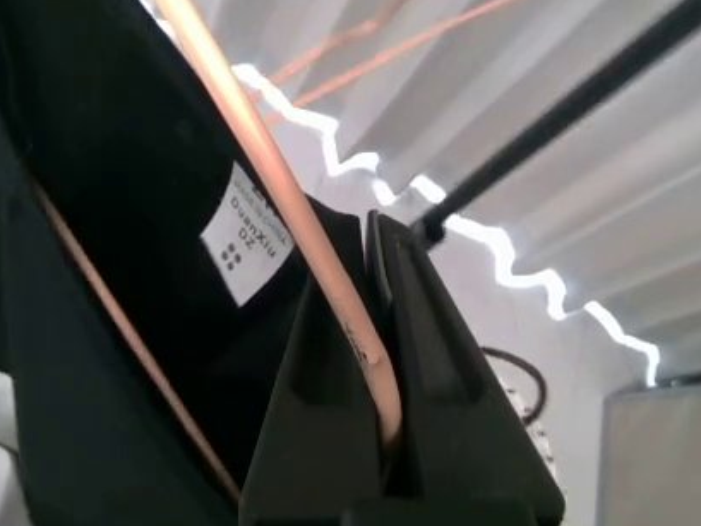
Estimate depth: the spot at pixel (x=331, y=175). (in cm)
142.8
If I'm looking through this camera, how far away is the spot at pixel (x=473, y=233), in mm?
1558
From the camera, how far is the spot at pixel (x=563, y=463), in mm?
1446
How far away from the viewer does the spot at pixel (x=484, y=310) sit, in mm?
1503
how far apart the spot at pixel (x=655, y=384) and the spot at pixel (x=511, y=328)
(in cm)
49.3
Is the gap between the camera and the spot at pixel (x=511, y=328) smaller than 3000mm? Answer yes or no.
Yes.
